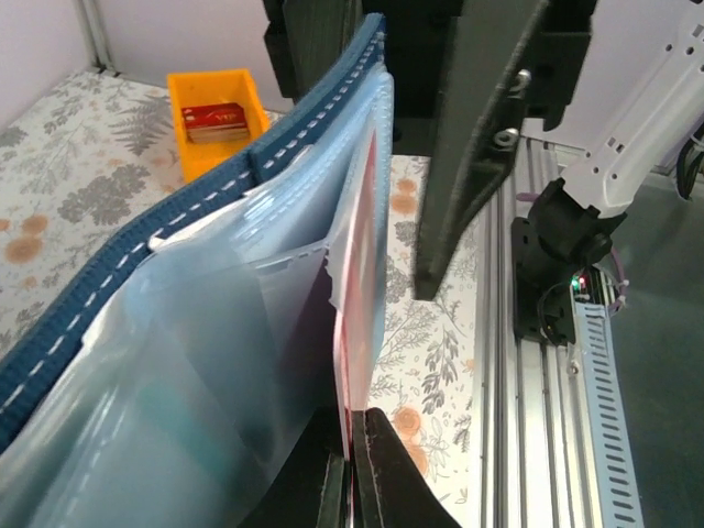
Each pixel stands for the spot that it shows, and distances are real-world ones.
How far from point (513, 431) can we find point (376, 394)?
0.474ft

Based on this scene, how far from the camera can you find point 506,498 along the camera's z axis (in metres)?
0.45

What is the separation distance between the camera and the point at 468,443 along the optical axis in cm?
47.7

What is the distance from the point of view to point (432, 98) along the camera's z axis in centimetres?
16.1

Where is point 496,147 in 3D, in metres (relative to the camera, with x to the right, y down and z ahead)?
(0.045, -0.036, 0.150)

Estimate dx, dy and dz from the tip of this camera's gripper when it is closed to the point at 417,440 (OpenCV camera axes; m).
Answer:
(0.065, 0.141, 0.377)

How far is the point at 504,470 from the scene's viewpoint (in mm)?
465

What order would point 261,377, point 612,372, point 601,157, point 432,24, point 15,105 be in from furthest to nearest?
point 15,105 → point 612,372 → point 601,157 → point 432,24 → point 261,377

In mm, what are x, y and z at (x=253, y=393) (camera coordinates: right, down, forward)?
(-19, 24, 89)

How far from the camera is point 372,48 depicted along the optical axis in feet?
0.31

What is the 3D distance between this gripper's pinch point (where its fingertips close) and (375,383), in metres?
0.42

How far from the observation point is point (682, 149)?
765 mm

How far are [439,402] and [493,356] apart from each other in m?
0.09

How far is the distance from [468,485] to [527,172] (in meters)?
0.50

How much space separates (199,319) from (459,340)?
504mm

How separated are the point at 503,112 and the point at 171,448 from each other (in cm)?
12.7

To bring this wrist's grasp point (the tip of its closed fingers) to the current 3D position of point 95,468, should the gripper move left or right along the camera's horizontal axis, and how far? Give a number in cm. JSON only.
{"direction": "left", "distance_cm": 3.4}

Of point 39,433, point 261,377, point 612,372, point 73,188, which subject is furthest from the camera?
point 73,188

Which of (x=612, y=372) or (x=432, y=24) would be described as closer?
(x=432, y=24)

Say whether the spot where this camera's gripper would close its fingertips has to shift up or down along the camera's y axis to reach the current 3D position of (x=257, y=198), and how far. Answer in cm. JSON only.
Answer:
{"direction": "up", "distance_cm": 4.5}

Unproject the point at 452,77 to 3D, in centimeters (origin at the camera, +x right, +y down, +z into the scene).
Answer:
(2.4, -4.5, 11.6)

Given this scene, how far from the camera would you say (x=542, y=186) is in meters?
0.74

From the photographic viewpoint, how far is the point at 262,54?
792 millimetres

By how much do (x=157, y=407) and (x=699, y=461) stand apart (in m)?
0.60

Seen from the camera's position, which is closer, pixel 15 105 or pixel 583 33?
pixel 583 33

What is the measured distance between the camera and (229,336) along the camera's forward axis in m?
0.08

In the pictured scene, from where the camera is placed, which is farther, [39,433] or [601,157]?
[601,157]
